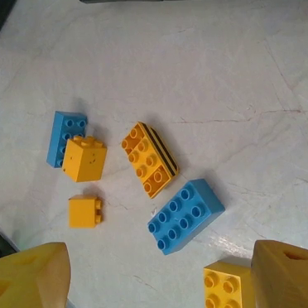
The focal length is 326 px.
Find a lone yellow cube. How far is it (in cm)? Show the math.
Location: (84, 210)
Endpoints: (69, 211), (102, 211)
Span in the image = 102 - 69 = 33 px
Physical span ~ 3.6 cm
Depth = focal length * physical span / span in the image = 326 * 3.6 / 33 = 35.6 cm
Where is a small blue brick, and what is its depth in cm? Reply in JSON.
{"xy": [67, 138], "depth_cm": 37.1}
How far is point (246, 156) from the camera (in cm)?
24.1
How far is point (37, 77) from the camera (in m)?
0.472
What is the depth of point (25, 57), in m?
0.501
